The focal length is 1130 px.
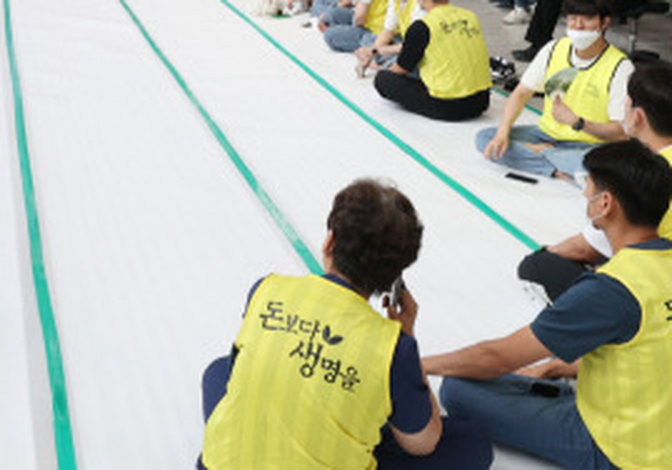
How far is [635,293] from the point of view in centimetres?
289

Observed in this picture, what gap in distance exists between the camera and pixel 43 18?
28.9ft

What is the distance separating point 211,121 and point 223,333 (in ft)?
8.59

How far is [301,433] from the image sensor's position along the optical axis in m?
2.60

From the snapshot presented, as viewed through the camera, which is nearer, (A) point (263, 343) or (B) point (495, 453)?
(A) point (263, 343)

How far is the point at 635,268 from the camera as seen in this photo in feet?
9.60

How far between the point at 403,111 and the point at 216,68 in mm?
1448

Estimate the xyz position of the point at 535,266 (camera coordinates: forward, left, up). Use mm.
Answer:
(4170, -692, -103)

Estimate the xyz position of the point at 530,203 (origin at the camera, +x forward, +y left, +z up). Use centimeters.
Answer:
(547, -89, 15)

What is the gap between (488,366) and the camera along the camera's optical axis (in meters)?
3.17

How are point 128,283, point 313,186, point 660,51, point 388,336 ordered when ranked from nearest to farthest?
point 388,336
point 128,283
point 313,186
point 660,51

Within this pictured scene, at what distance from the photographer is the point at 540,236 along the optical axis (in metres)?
5.07

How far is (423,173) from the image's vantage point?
577cm

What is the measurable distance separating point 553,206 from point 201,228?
66.7 inches

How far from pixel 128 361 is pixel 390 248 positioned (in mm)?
1452

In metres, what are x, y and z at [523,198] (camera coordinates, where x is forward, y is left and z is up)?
(5.53, -0.87, 0.18)

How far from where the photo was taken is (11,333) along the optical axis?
3.82 m

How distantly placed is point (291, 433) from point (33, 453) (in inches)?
37.4

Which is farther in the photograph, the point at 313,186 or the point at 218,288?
the point at 313,186

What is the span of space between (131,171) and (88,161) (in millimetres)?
259

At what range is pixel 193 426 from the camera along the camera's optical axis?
133 inches

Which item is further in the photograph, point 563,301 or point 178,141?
point 178,141

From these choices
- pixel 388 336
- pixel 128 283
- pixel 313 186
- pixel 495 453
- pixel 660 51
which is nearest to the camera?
pixel 388 336
